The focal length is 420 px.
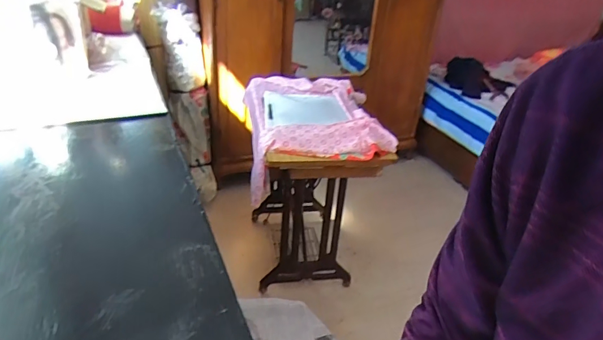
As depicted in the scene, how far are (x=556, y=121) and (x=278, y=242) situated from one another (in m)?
1.917

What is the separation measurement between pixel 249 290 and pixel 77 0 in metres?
1.320

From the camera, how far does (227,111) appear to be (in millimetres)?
2224

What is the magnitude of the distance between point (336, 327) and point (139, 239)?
3.803 ft

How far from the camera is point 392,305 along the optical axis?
200.4cm

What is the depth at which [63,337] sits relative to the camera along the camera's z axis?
2.039 feet

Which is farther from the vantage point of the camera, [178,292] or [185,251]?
[185,251]

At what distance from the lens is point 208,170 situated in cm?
245.8

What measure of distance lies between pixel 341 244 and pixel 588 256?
1853 millimetres

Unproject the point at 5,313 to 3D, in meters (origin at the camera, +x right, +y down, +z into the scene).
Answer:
(-0.452, 0.218, 0.647)

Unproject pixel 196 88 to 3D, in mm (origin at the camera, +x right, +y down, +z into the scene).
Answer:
(-548, -427, 2207)

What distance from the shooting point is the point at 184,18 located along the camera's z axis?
1967 millimetres

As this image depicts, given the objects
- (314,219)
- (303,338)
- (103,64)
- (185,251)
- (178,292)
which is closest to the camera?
(178,292)

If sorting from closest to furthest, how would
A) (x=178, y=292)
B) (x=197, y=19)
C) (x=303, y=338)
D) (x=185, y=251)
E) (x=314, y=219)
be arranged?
(x=178, y=292) → (x=185, y=251) → (x=303, y=338) → (x=197, y=19) → (x=314, y=219)

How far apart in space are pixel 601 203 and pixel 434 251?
7.561 feet

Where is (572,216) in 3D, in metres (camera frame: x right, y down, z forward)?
(0.145, 0.025, 0.226)

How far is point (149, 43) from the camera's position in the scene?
2.176 meters

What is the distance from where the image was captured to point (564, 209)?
0.748 feet

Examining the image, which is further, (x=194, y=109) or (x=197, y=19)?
(x=194, y=109)

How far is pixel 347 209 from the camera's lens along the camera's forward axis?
2074 mm

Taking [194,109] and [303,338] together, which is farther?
[194,109]

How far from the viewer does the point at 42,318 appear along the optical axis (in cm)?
64.9

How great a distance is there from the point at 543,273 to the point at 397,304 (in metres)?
1.926
